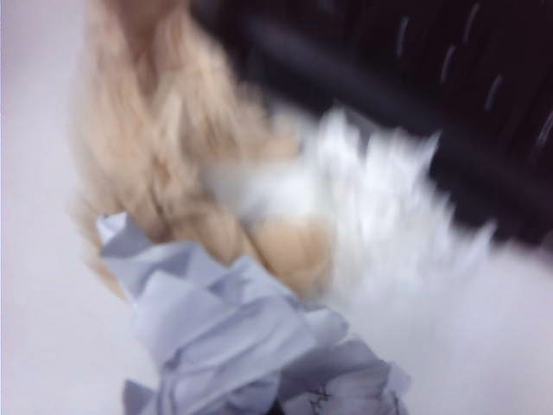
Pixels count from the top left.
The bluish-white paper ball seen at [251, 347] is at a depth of 9.2 cm.
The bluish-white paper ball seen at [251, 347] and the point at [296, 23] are 11.7 cm apart.
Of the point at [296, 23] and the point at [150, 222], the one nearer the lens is the point at [150, 222].
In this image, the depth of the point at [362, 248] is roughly 14.6 cm.
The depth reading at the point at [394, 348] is 14.1 cm.
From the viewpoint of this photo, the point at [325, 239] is 14.2 cm away.
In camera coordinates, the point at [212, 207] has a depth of 13.4 cm.
